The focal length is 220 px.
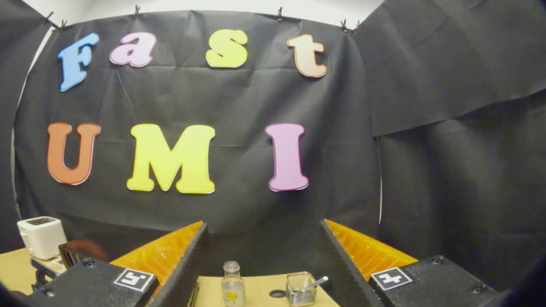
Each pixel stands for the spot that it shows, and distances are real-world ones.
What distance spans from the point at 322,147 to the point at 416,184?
17.38 inches

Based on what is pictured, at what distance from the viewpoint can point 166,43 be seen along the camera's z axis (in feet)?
2.660

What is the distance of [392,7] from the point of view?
0.701m

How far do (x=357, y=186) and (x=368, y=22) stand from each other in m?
0.971

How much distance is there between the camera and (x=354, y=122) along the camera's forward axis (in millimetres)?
950

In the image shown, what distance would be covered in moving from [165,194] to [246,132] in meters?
0.423

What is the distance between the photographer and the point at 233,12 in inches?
35.54

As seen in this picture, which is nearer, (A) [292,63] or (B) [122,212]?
(B) [122,212]

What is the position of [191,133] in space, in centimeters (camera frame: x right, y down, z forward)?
(-31.7, -8.8, 81.0)

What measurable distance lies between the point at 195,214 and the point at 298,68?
2.755 ft

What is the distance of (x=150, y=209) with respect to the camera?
0.725 metres

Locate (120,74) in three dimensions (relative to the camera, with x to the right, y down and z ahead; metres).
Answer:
(-0.676, -0.391, 0.739)

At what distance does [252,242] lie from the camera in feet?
2.653

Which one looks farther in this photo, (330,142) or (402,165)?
(330,142)

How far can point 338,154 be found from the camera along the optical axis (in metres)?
0.921

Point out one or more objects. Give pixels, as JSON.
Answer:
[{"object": "oven", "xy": [69, 254]}]

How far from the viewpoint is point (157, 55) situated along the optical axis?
79.3 centimetres
